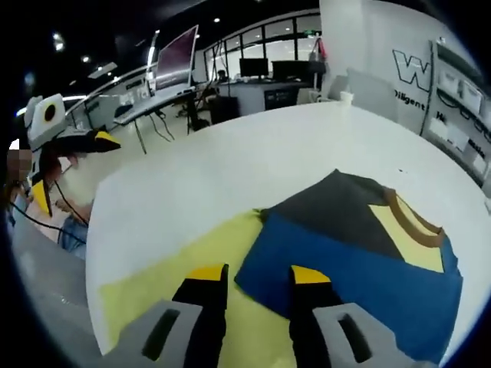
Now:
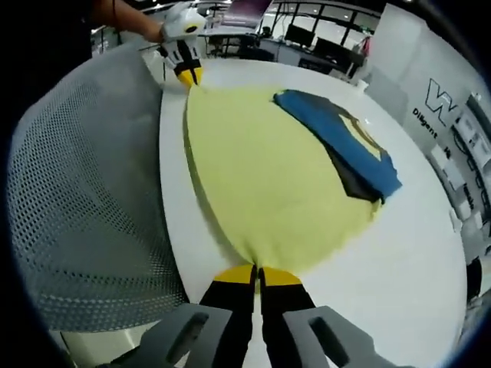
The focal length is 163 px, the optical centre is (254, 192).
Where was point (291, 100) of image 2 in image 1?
[276, 254]
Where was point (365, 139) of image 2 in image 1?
[416, 236]
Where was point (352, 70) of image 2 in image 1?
[318, 81]
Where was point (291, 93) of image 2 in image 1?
[272, 225]
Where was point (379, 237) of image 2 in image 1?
out of view
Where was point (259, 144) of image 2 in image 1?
out of view
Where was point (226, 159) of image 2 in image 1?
out of view
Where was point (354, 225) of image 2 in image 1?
out of view
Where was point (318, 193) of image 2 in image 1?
out of view
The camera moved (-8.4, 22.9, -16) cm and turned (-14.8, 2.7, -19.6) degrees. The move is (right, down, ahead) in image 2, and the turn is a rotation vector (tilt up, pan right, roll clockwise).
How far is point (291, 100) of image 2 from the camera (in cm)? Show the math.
Same point in image 1: (276, 254)
Lens distortion: too large to triangulate
Depth ≈ 31.4 cm
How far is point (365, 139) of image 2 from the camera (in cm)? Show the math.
Same point in image 1: (416, 236)
Lens distortion: too large to triangulate
Depth ≈ 31.7 cm
